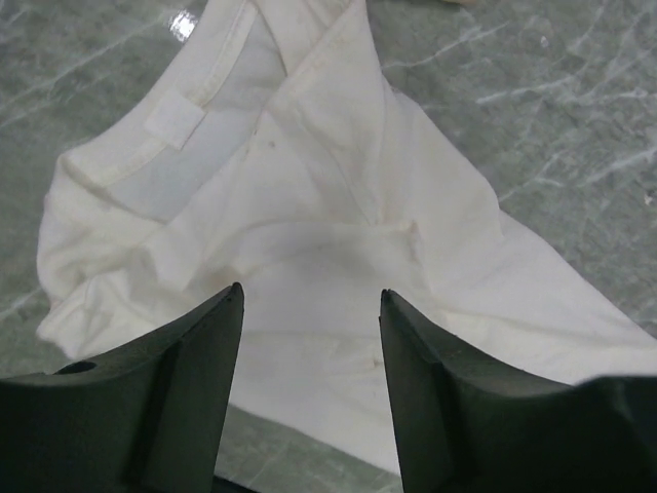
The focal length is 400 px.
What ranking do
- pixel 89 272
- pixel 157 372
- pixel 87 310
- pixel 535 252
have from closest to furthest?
pixel 157 372
pixel 87 310
pixel 89 272
pixel 535 252

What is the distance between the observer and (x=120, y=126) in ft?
0.82

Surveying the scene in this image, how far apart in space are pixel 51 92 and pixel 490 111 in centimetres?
29.3

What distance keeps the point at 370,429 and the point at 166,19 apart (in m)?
0.35

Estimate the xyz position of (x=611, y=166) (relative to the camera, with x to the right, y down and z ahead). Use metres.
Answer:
(0.242, -0.070, 0.337)

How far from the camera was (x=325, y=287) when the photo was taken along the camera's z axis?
30.9 centimetres

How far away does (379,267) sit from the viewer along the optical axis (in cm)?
31.3

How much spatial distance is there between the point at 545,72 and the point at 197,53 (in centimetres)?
25.2

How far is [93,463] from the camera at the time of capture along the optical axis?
0.06 metres

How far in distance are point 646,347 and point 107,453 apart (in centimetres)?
49.6

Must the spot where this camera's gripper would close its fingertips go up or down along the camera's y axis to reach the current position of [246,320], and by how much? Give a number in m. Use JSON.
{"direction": "down", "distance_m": 0.037}

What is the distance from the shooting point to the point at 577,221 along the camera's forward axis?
345mm

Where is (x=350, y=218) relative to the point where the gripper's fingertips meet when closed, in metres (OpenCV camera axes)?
(0.023, -0.040, 0.147)

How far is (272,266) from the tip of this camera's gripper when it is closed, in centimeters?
15.0

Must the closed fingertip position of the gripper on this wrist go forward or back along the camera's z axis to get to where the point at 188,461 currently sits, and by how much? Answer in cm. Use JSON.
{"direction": "back", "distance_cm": 5.6}

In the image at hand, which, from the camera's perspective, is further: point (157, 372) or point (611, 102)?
point (611, 102)

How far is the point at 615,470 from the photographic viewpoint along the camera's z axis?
34 millimetres

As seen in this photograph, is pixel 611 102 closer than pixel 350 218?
No

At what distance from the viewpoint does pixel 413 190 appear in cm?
30.2

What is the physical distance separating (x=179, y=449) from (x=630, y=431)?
3.34 inches

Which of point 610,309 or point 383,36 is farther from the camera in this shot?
point 610,309

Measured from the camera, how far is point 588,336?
37.9 centimetres

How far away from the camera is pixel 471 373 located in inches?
2.94

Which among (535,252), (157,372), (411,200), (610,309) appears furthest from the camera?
(610,309)

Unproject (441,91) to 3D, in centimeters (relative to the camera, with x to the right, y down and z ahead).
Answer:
(8.3, -11.3, 28.8)

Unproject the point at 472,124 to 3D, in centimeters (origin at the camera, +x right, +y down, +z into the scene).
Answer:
(10.9, -9.3, 30.0)

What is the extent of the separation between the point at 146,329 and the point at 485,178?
10.85 inches
